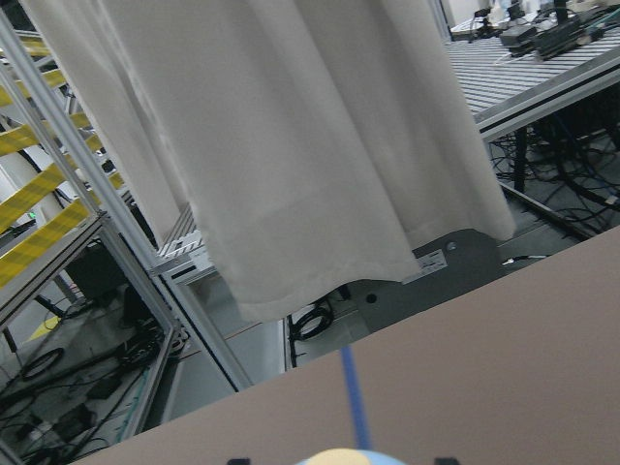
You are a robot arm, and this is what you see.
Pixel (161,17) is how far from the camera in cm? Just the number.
81.7
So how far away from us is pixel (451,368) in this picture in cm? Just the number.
34.3
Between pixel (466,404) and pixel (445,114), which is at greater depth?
pixel (445,114)
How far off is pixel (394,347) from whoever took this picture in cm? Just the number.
39.1
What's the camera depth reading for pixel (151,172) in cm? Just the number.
123.3
